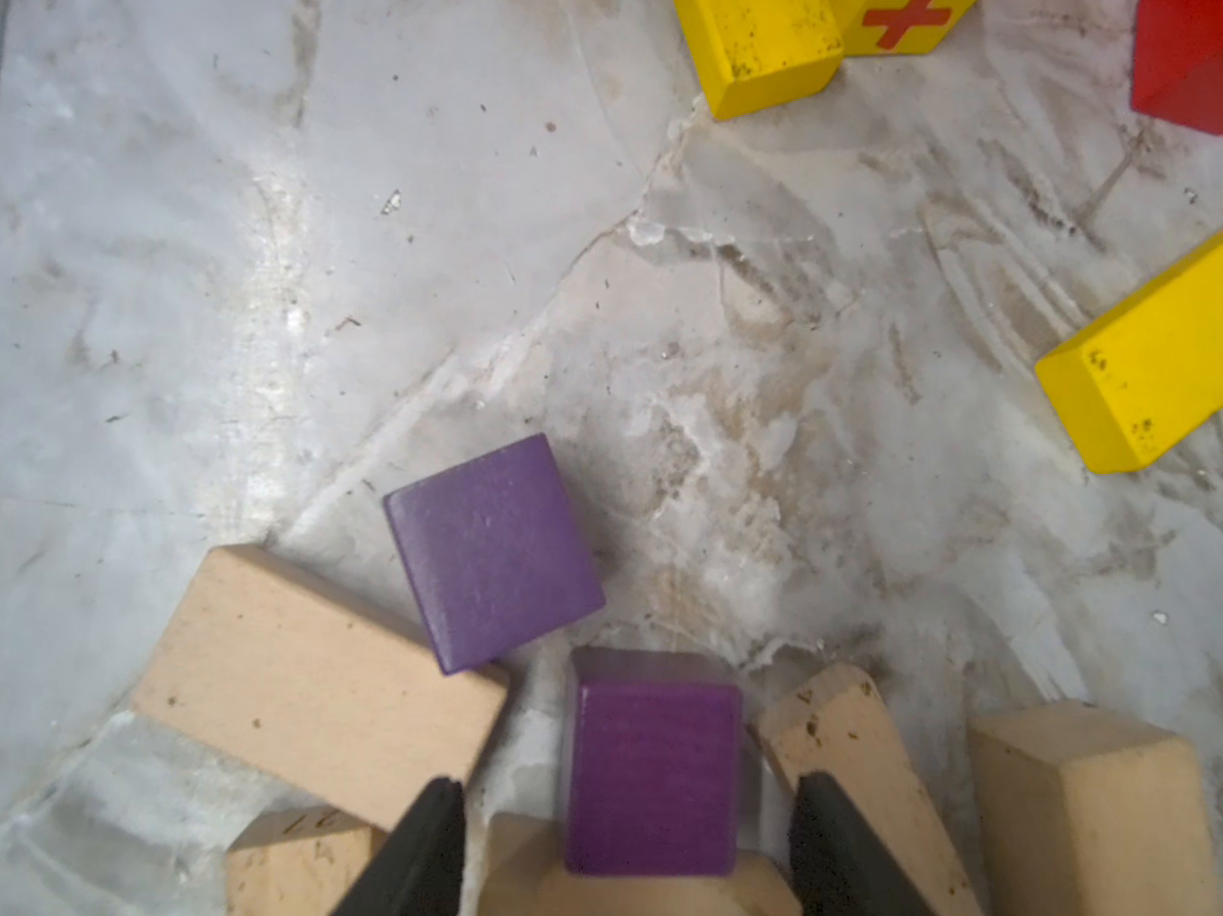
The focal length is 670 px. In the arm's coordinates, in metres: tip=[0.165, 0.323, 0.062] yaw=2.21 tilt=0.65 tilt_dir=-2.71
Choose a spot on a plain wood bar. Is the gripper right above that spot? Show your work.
Plain wood bar: at (312, 674)
Where the gripper would land: (620, 773)
Error right in the picture: about -0.054 m
Error up in the picture: about 0.013 m
Picture right, in the arm's axes = (cos(yaw), sin(yaw)) = (cos(2.21), sin(2.21)) = (-0.597, 0.803)
Picture up, in the arm's axes = (-sin(yaw), cos(yaw)) = (-0.803, -0.597)
Move = error right * picture right + error up * picture up = -0.054 * (-0.597, 0.803) + 0.013 * (-0.803, -0.597) = (0.022, -0.051) m
Goal = tip + move = (0.165, 0.323) + (0.022, -0.051) = (0.187, 0.272) m
Distance to move = sqrt(0.022^2 + (-0.051)^2) = 0.056 m
Lined up (within 0.02 m)? 0.056 >= 0.02, so no
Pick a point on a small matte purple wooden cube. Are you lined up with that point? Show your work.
Small matte purple wooden cube: at (654, 772)
Where the gripper would land: (620, 773)
Error right in the picture: about 0.006 m
Error up in the picture: about -0.001 m
Picture right, in the arm's axes = (cos(yaw), sin(yaw)) = (cos(2.21), sin(2.21)) = (-0.597, 0.803)
Picture up, in the arm's axes = (-sin(yaw), cos(yaw)) = (-0.803, -0.597)
Move = error right * picture right + error up * picture up = 0.006 * (-0.597, 0.803) + (-0.001) * (-0.803, -0.597) = (-0.003, 0.005) m
Goal = tip + move = (0.165, 0.323) + (-0.003, 0.005) = (0.162, 0.328) m
Distance to move = sqrt((-0.003)^2 + 0.005^2) = 0.006 m
Lined up (within 0.02 m)? 0.006 < 0.02, so yes
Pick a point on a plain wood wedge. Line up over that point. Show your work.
Plain wood wedge: at (858, 749)
Where the gripper would land: (620, 773)
Error right in the picture: about 0.050 m
Error up in the picture: about -0.003 m
Picture right, in the arm's axes = (cos(yaw), sin(yaw)) = (cos(2.21), sin(2.21)) = (-0.597, 0.803)
Picture up, in the arm's axes = (-sin(yaw), cos(yaw)) = (-0.803, -0.597)
Move = error right * picture right + error up * picture up = 0.050 * (-0.597, 0.803) + (-0.003) * (-0.803, -0.597) = (-0.027, 0.042) m
Goal = tip + move = (0.165, 0.323) + (-0.027, 0.042) = (0.138, 0.365) m
Distance to move = sqrt((-0.027)^2 + 0.042^2) = 0.050 m
Lined up to begin with (within 0.02 m)? 0.050 >= 0.02, so no
